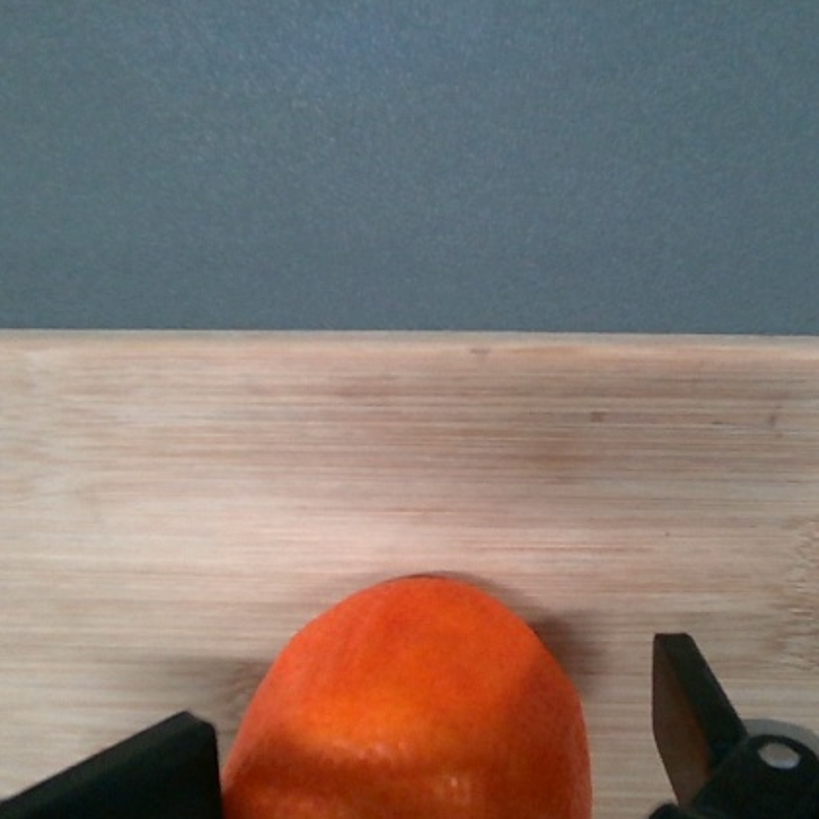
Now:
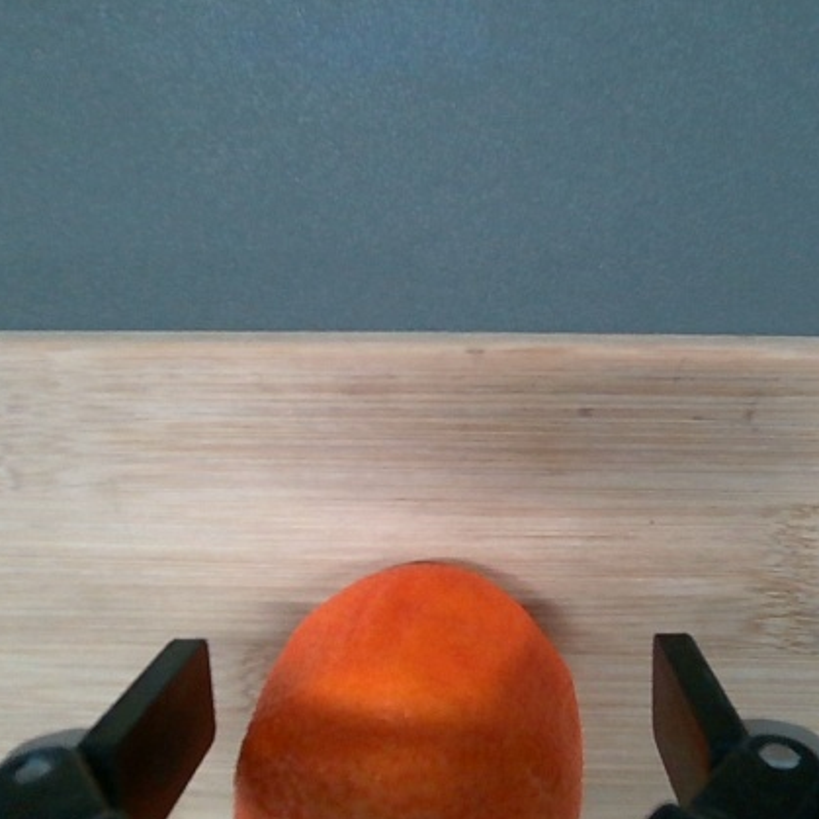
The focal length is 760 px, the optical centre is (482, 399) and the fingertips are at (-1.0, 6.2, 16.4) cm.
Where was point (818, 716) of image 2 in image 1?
out of view
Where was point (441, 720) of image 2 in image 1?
[438, 750]
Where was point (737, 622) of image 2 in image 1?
[758, 641]
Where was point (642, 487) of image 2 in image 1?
[657, 497]
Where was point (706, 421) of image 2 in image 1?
[727, 426]
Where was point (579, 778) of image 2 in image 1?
[589, 810]
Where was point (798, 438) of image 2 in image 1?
out of view
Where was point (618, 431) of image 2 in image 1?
[632, 436]
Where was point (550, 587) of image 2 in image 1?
[558, 603]
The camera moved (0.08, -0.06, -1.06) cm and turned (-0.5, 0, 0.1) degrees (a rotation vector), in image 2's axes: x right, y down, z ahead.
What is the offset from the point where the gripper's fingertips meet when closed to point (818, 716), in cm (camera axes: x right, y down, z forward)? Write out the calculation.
Same point in image 1: out of view, so can't triangulate
Depth by eye: about 17.9 cm
Right of the camera: about 8.0 cm
Down from the camera: about 7.6 cm
Offset = (right, down, depth) - fingertips = (8.0, 7.6, 17.9) - (-1.0, 6.2, 16.4) = (9.0, 1.4, 1.5) cm
Is that point where the fingertips would close? no
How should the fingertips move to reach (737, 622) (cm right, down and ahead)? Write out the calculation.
Same point in image 1: (758, 641)
Lens distortion: small
With the camera's turn undone = (758, 641) rotated by (0.5, 0, -0.1) degrees = (758, 633)
Disparity in x = 758 - 737 = 21 px
Pixels from centre = 758 - 482 = 276 px
Depth = (focal length * move right - pixels from centre * move ahead) / disparity = (760 * 0.08 - 276 * (-1.06)) / 21 = (60.8 - (-292.56)) / 21 = 353.36 / 21 = 16.8 cm
Right of the camera = (x - centre x) * depth / focal length = (737 - 482) * 16.8 / 760 = 5.6 cm
Down from the camera = (y - centre y) * depth / focal length = (622 - 399) * 16.8 / 760 = 4.9 cm
Offset = (right, down, depth) - fingertips = (5.6, 4.9, 16.8) - (-1.0, 6.2, 16.4) = (6.6, -1.3, 0.4) cm
Is that point where the fingertips would close? no
